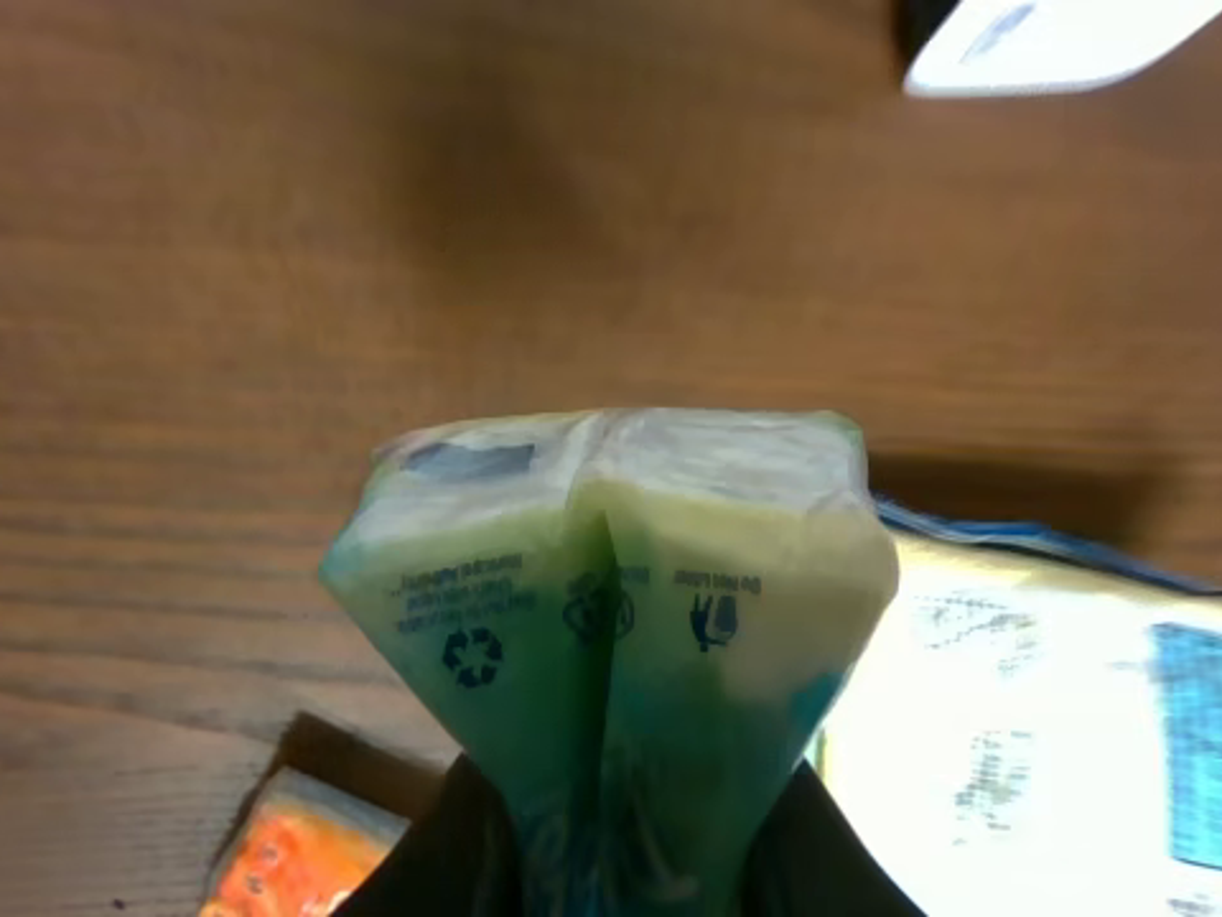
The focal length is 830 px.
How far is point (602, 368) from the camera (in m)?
0.245
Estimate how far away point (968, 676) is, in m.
0.224
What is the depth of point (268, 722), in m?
0.231
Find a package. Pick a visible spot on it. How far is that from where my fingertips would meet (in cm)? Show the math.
Where the fingertips would meet: pixel (600, 752), depth ≈ 9.5 cm
Package: pixel (630, 561), depth ≈ 6.8 cm
Ahead = object depth − fingertip depth = 6.8 − 9.5 = -2.7 cm
Right of the fingertips ≈ 0.3 cm
Down from the fingertips ≈ -2.5 cm
Straight-line distance = √(ahead² + right² + down²) = √((-2.7)² + 0.3² + (-2.5)²) = 3.7 cm
